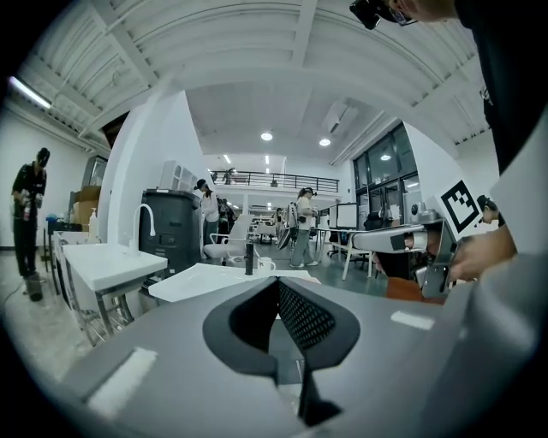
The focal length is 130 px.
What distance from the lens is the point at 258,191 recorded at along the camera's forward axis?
6.229 m

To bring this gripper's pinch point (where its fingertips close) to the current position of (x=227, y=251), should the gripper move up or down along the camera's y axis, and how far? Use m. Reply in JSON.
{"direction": "down", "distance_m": 0.325}

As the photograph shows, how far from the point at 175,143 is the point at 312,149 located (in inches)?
246.14

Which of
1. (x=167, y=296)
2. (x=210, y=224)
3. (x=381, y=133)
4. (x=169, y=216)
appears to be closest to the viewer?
(x=167, y=296)

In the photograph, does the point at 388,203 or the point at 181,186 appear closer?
the point at 181,186

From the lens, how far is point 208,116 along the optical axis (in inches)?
172.45

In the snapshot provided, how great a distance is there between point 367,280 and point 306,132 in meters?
6.281

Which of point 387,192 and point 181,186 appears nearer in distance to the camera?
point 181,186

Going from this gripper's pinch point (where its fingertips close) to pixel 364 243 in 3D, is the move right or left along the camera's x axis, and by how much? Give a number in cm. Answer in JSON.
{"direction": "right", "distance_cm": 12.0}

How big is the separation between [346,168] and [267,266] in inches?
276.64

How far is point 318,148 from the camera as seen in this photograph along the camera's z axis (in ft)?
20.532

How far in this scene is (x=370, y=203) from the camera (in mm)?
4764

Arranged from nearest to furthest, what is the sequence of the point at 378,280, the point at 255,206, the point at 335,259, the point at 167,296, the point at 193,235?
the point at 167,296, the point at 193,235, the point at 378,280, the point at 335,259, the point at 255,206

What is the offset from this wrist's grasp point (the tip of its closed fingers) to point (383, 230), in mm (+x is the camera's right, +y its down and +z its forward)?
(142, -34, 39)

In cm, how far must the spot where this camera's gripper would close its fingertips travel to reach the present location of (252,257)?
61.1

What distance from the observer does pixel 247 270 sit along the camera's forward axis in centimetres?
66.4

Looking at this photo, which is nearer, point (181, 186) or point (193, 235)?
point (193, 235)

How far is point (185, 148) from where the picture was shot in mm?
2443

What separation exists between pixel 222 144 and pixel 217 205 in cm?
546.8

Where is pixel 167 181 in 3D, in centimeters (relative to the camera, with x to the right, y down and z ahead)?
(-203.6, -66.5, 198.0)

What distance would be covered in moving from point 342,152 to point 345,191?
193.8 cm

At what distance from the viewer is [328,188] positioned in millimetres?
6738

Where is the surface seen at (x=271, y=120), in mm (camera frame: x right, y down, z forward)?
(-150, -4207, 4838)

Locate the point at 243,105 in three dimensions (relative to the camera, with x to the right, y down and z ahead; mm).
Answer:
(-1232, -4339, 4030)

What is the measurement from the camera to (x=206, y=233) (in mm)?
2214

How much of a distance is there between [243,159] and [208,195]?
5589 mm

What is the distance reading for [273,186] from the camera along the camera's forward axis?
6.642m
